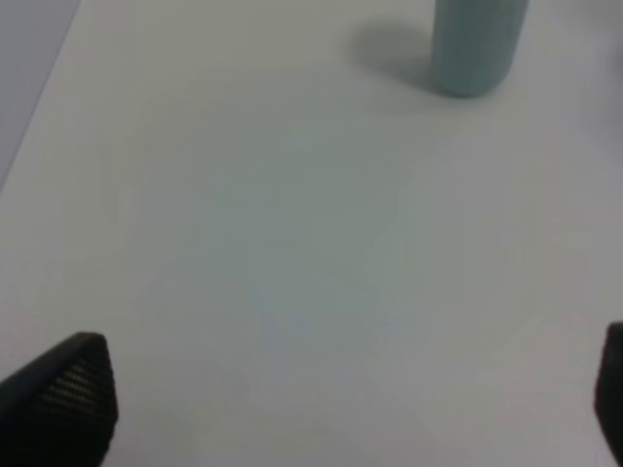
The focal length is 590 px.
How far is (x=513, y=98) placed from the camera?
1.518ft

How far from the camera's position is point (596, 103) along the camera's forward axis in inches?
17.73

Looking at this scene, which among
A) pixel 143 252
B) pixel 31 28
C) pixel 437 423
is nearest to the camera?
pixel 437 423

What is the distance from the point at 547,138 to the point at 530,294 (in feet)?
0.450

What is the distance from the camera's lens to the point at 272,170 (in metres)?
0.438

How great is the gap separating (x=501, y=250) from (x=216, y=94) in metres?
0.266

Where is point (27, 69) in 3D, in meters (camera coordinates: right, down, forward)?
(-0.238, -0.135, 0.504)

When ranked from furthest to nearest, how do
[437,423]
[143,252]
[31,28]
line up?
[31,28], [143,252], [437,423]

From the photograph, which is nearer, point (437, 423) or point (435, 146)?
point (437, 423)

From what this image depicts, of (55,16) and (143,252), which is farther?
(55,16)

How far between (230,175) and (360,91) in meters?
0.132

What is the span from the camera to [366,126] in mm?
458

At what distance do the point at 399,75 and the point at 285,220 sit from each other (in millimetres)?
174

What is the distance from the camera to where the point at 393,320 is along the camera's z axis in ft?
1.152

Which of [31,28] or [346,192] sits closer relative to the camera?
[346,192]

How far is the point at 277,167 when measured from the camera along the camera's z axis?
0.439 metres

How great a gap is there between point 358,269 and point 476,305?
74 mm

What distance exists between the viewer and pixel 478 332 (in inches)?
13.44

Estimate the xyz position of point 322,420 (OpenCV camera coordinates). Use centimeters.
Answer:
(0.6, 10.2, 31.8)

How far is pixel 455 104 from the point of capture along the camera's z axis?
464 millimetres

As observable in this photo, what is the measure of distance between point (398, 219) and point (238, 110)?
6.76 inches

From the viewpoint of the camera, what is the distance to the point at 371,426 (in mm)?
313

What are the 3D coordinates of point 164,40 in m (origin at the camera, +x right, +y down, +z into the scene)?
(-0.135, -0.176, 0.554)
